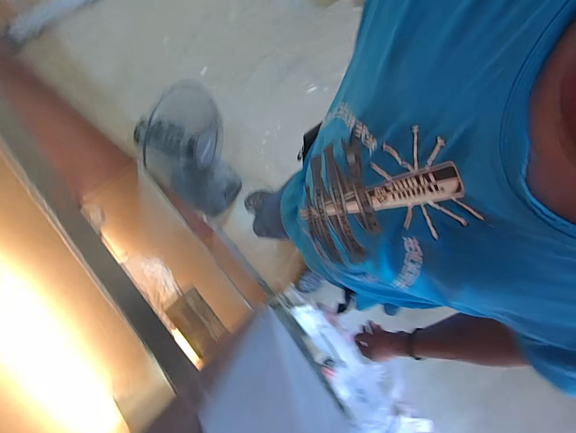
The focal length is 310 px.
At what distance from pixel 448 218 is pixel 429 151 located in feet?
0.185

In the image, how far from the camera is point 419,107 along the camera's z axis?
0.233 m

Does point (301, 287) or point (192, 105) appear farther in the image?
point (301, 287)

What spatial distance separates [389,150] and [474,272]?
125 mm

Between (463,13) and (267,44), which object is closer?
(463,13)

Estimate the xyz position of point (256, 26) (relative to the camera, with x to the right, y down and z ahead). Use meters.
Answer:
(-0.177, -1.054, 1.732)

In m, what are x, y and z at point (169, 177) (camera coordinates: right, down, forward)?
(-0.494, -0.162, 1.298)

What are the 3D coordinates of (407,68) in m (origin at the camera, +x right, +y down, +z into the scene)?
(0.088, -0.109, 0.231)

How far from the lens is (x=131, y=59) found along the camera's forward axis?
1749 mm

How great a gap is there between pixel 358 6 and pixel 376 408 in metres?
1.938

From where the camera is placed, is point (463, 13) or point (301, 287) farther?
point (301, 287)

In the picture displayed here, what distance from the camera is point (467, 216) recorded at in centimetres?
23.4

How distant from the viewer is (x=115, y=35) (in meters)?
1.674

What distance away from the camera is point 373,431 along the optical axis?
76.4cm

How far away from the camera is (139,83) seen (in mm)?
1801

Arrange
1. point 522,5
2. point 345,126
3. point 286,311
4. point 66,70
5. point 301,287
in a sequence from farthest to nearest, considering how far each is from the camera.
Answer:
point 66,70
point 301,287
point 286,311
point 345,126
point 522,5

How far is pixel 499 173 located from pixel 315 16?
187.2cm

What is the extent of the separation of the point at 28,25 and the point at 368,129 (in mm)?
1917

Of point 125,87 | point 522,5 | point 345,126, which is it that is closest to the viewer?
point 522,5

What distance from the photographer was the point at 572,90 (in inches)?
6.56

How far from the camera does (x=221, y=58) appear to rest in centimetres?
171.0

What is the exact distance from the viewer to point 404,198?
0.278 meters

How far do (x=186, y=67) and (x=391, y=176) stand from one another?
1703mm
